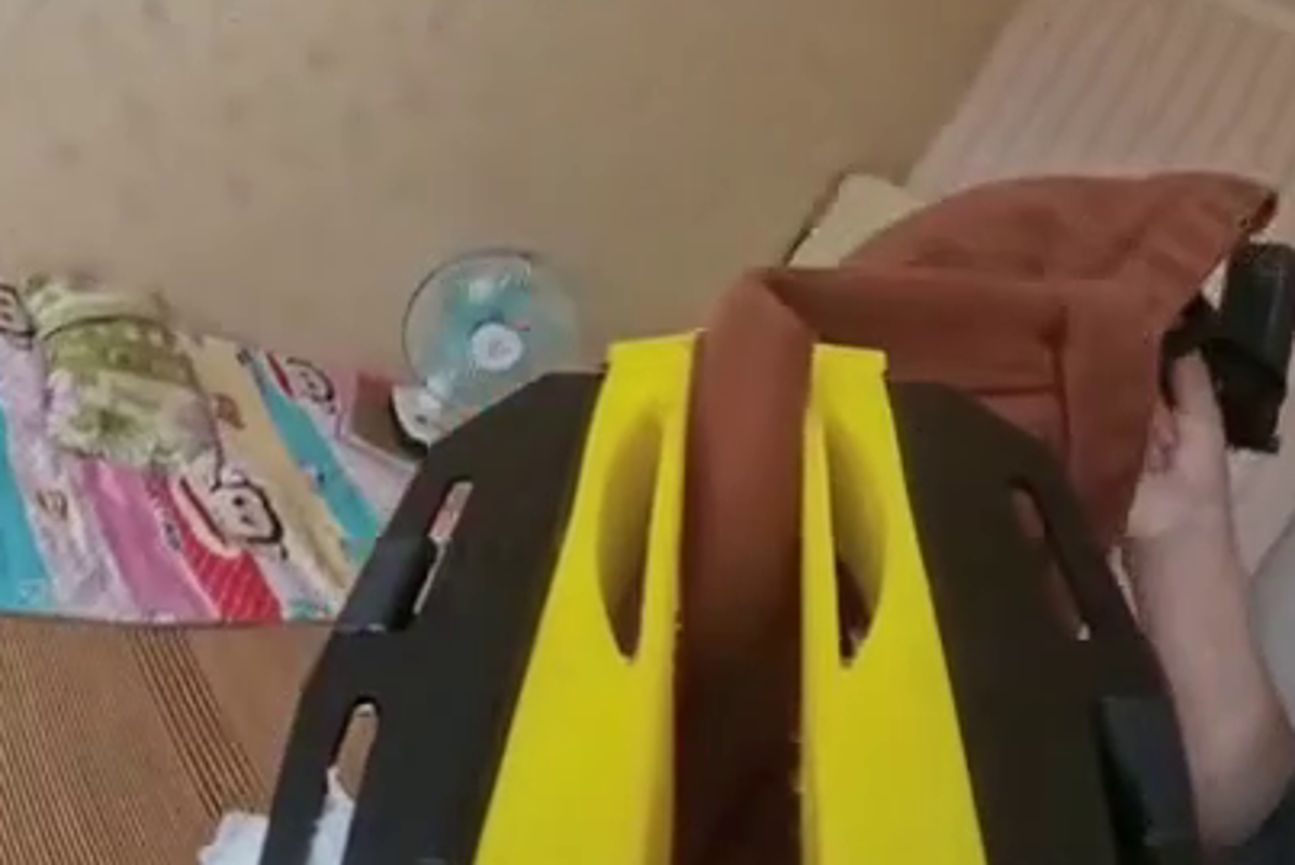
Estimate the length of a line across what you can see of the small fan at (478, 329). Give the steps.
True size ≈ 34.1 cm
Edges: (411, 367), (558, 286)
Size in pixels = sqrt((558 - 411)^2 + (367 - 286)^2) = 168 px
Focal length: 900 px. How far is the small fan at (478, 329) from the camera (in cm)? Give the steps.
Distance = focal length * true size / size in pixels = 900 * 34.1 / 168 = 182.7 cm
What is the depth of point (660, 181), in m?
2.35
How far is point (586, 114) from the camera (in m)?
2.06
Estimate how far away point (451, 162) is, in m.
1.85
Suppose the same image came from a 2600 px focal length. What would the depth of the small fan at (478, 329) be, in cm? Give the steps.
Distance = focal length * true size / size in pixels = 2600 * 34.1 / 168 = 527.7 cm
